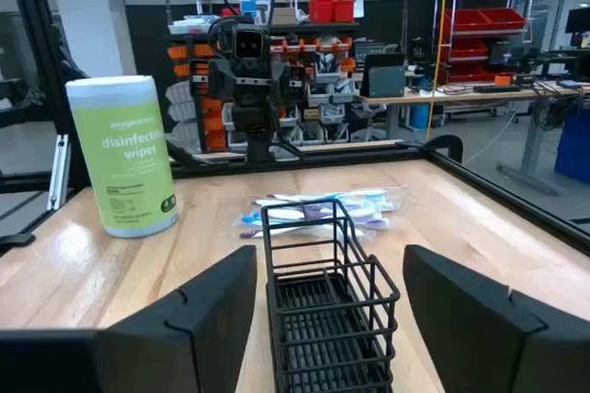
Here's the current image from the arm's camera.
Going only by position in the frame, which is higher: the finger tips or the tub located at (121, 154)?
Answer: The tub located at (121, 154).
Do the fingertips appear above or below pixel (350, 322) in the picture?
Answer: Above.
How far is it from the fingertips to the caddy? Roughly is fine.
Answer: Approx. 28cm.
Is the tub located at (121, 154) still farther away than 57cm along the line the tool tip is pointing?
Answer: No.
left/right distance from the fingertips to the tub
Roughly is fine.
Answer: Left by 24cm.
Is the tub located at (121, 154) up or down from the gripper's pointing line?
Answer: Down.
